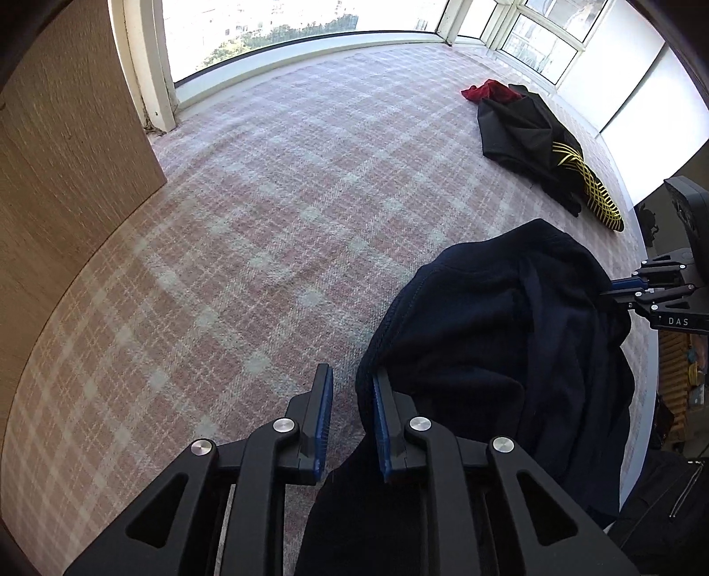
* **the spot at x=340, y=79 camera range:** 272 mm.
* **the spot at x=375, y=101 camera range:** 257 mm.
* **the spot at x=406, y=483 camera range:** 65 mm.
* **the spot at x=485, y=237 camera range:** 201 mm.
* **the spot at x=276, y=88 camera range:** 243 mm.
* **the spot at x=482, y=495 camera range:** 57 mm.
